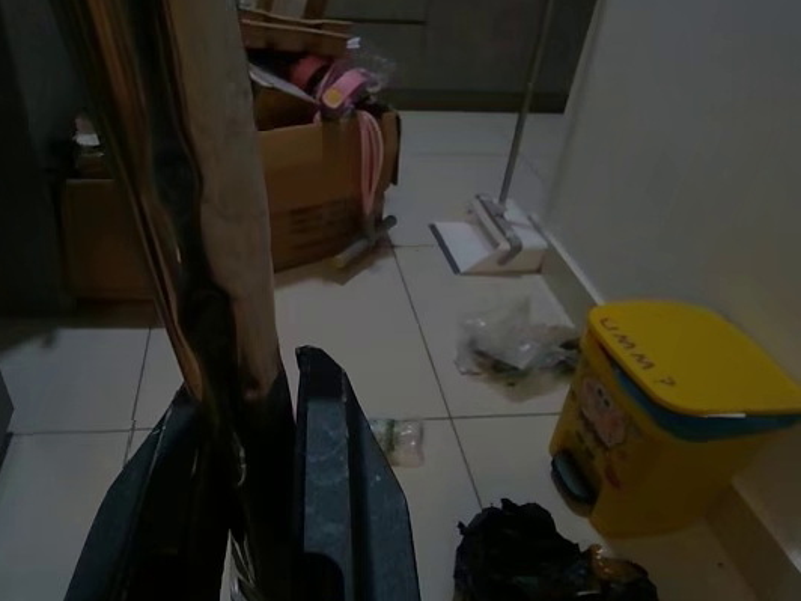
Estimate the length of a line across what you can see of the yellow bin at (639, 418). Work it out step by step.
True size: about 32.3 cm
Edge pixels: (565, 490), (735, 328)
Size in the image = sqrt((735 - 565)^2 + (490 - 328)^2) = 235 px
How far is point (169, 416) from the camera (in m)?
0.08
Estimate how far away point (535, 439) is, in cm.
99.0
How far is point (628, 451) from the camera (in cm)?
78.1
